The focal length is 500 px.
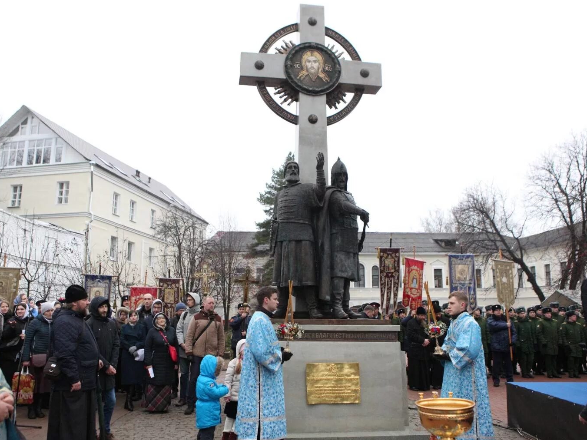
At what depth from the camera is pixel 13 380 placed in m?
7.98

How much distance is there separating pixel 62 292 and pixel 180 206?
23419mm

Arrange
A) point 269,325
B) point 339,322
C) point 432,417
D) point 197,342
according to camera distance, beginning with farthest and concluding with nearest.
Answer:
point 197,342 → point 339,322 → point 269,325 → point 432,417

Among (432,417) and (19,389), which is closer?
(432,417)

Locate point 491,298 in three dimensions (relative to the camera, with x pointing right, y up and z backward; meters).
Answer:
(18.35, -7.25, -47.24)

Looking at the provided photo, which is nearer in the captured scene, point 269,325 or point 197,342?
point 269,325

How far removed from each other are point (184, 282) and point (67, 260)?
595 cm

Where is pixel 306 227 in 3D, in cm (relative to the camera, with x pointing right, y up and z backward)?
(19, -11, -735)

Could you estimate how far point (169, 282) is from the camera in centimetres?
1937

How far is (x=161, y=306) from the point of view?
1032cm

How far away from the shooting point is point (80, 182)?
3238cm

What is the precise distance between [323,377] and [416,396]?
5757 mm

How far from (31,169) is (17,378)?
29.2m

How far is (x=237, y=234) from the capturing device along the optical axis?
114ft

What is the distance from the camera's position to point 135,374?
9.50 metres

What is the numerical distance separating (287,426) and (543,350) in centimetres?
1127

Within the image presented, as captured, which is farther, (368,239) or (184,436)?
(368,239)

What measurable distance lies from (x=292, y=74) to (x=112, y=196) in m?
29.1

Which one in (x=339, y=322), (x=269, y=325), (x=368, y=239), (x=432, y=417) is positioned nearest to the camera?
(x=432, y=417)

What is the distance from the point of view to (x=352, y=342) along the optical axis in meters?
6.57

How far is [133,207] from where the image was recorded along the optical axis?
3773 cm

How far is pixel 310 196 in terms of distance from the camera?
7.45 metres

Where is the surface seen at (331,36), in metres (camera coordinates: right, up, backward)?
(0.69, 3.36, -9.15)
